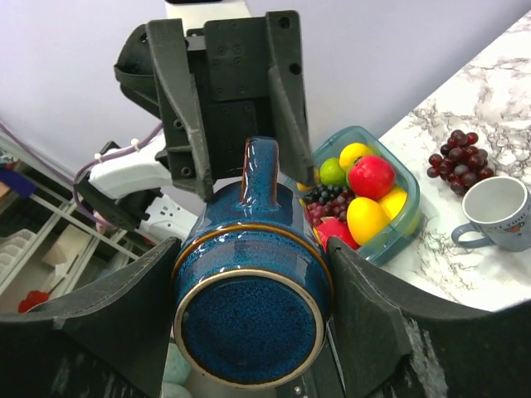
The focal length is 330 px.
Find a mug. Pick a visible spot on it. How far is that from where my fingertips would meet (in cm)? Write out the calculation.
Where the fingertips would meet: at (254, 243), depth ≈ 14.9 cm
Mug: at (253, 290), depth ≈ 10.1 cm
Forward = object depth - fingertip depth = 10.1 - 14.9 = -4.8 cm
Right of the fingertips ≈ 0.2 cm
Down from the fingertips ≈ 0.8 cm
Distance = √(forward² + right² + down²) = √((-4.8)² + 0.2² + 0.8²) = 4.9 cm
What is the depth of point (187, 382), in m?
0.640
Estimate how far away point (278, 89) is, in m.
0.180
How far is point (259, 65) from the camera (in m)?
0.205
